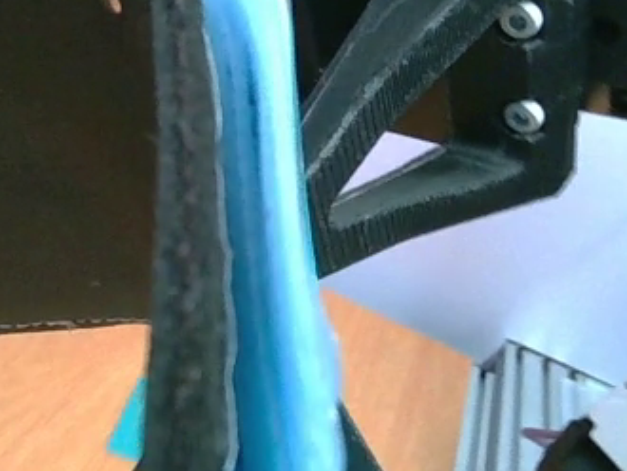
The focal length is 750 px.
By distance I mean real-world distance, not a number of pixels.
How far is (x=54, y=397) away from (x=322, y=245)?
49.9cm

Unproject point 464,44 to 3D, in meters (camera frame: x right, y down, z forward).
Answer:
(0.025, -0.032, 0.123)

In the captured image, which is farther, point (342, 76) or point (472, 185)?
point (472, 185)

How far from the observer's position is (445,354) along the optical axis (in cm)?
79.5

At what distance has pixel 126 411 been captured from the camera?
579 millimetres

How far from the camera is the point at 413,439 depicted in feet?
2.194

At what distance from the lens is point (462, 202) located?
145 mm

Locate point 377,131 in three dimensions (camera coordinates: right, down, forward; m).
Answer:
(0.010, -0.017, 0.120)

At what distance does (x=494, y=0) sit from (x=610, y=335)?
77.0 cm

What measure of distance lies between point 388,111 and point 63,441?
1.603 ft

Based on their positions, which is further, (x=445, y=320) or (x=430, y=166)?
(x=445, y=320)

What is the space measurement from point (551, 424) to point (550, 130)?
2.171ft

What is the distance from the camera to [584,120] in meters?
0.730

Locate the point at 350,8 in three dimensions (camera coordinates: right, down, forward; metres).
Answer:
(0.008, -0.052, 0.168)

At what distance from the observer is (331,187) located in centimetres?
11.8

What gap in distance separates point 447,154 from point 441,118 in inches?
0.58

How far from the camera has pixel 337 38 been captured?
171 millimetres

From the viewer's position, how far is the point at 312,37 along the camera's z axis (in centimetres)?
16.4

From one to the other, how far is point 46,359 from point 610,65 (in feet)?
1.763

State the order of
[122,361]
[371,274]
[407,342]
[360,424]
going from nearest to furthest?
1. [122,361]
2. [360,424]
3. [407,342]
4. [371,274]

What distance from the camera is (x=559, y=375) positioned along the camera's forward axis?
83.0 cm

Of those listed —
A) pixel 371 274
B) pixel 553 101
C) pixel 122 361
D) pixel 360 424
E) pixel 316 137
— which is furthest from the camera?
pixel 371 274

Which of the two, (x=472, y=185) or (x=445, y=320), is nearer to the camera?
(x=472, y=185)
